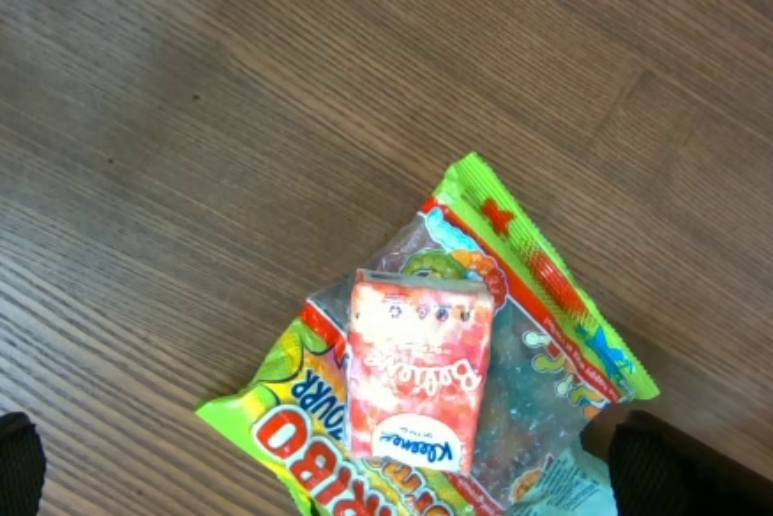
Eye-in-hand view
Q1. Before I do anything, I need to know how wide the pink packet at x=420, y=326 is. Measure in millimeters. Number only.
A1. 50

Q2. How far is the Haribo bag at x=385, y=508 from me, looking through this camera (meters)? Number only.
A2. 0.249

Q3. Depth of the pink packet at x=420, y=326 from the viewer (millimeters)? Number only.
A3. 208

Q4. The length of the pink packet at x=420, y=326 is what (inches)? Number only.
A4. 2.8

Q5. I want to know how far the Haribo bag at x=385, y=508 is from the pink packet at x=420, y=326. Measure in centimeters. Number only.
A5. 9.5

